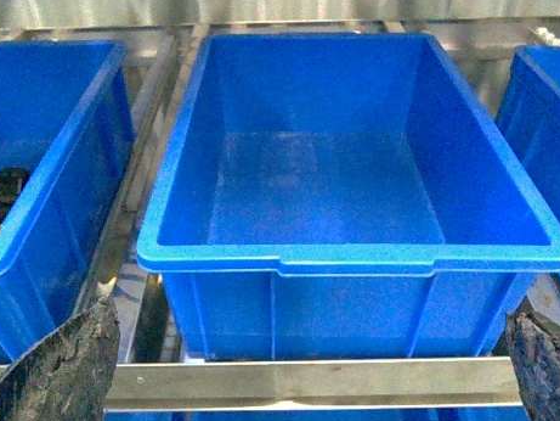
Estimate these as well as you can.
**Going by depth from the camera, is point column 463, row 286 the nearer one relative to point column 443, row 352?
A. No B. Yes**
B

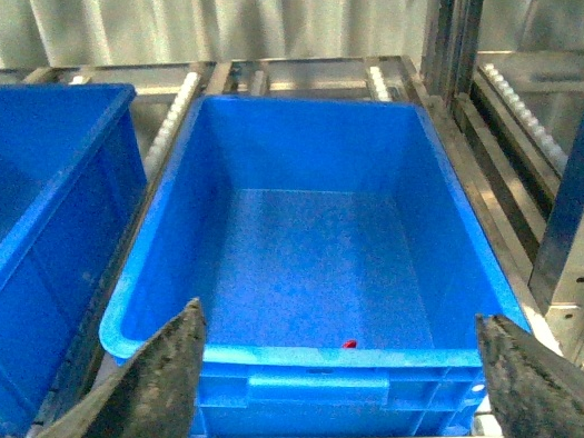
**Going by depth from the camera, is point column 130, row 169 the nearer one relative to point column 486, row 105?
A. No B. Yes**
B

